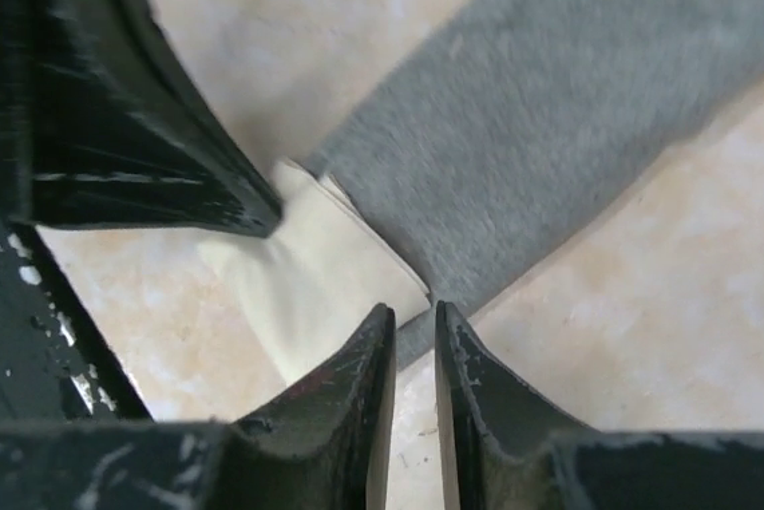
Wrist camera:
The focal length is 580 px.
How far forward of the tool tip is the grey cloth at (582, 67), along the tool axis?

10.3 cm

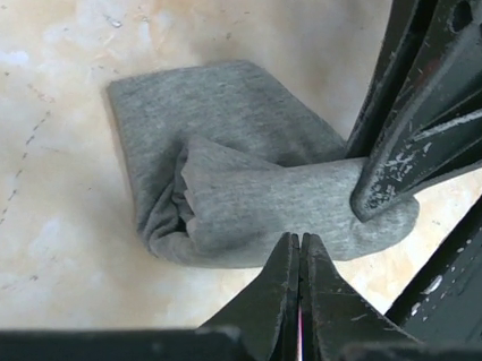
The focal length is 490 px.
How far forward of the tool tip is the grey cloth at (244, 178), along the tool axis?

2.8 cm

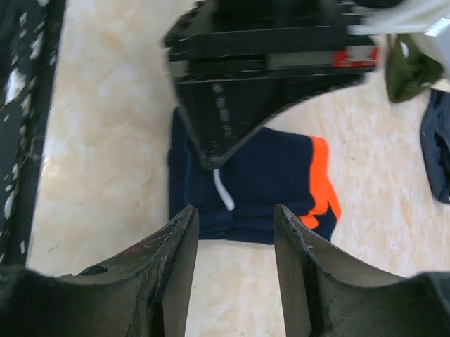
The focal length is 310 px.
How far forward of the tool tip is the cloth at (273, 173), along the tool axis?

8.4 cm

